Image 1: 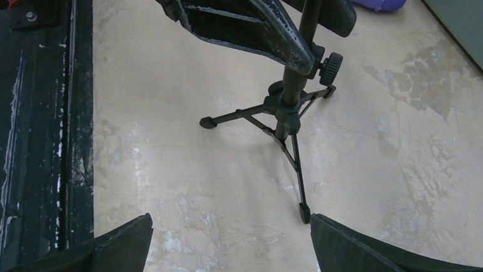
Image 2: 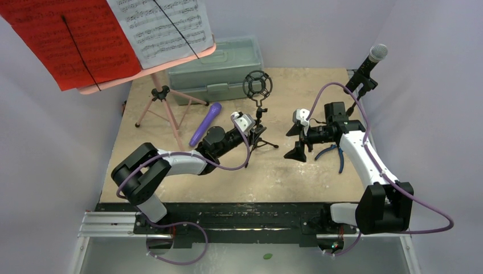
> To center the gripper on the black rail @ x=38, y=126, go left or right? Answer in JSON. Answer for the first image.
{"value": "left"}
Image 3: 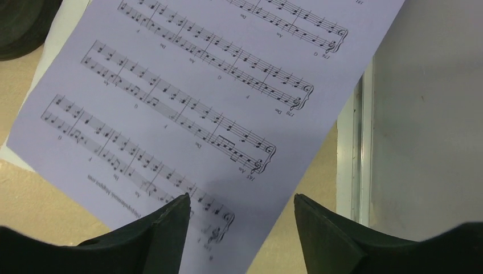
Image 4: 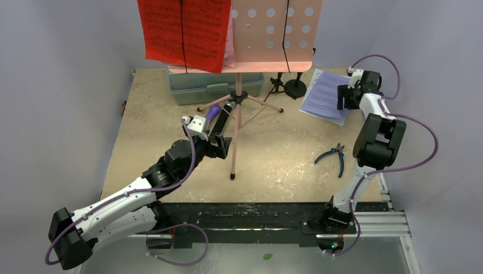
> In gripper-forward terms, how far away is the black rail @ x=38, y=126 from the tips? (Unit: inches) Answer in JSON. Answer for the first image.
{"value_in": 8}
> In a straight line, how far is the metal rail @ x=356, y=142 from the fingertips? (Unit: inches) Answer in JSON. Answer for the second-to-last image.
{"value_in": 6}
